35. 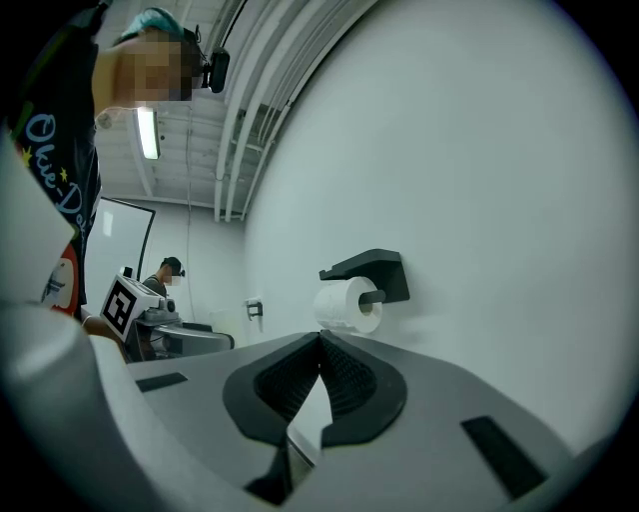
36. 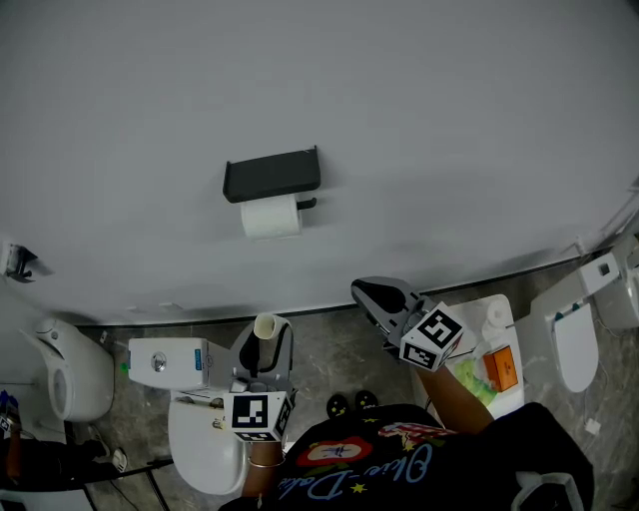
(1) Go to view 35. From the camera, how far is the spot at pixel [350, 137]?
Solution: About 0.448 m from the camera.
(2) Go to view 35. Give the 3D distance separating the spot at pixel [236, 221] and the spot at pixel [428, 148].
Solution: It comes to 2.736 m.
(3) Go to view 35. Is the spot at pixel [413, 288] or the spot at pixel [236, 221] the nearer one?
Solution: The spot at pixel [413, 288] is nearer.
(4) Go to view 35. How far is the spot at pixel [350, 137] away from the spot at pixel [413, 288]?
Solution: 0.517 m or so.
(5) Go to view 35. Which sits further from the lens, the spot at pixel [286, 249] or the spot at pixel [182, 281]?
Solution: My answer is the spot at pixel [182, 281].
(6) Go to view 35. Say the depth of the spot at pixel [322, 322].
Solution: It's roughly 0.288 m from the lens.
